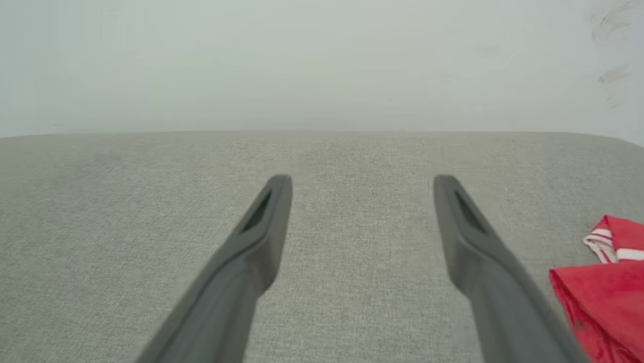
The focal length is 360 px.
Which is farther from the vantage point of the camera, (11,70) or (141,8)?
(11,70)

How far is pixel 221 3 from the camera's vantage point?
1.982 ft

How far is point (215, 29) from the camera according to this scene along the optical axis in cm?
63.3

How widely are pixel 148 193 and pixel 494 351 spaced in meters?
0.405

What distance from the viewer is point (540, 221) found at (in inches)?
11.94

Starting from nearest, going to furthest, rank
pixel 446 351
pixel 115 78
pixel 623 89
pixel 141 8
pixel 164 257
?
pixel 446 351
pixel 164 257
pixel 623 89
pixel 141 8
pixel 115 78

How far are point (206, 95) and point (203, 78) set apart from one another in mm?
34

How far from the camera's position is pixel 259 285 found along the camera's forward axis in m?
0.085

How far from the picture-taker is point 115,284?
30.4 centimetres

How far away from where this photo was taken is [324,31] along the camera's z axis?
1.950 feet

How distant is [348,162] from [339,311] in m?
0.198

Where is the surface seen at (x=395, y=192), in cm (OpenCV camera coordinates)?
(7.4, 1.1, 35.6)

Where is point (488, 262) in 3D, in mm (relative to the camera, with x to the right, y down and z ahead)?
(36, 18, 76)

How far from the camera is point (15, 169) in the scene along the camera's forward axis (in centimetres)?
50.7

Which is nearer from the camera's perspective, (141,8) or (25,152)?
(25,152)

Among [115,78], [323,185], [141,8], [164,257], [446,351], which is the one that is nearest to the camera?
[446,351]

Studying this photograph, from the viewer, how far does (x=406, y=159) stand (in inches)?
16.16

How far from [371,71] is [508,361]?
0.601 metres

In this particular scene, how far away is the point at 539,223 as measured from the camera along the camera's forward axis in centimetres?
30.0

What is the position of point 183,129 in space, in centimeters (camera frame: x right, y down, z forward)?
(-28.6, -11.0, 76.8)

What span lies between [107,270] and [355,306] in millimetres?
212

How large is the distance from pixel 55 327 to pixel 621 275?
41.1cm

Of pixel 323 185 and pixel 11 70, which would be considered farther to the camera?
pixel 11 70
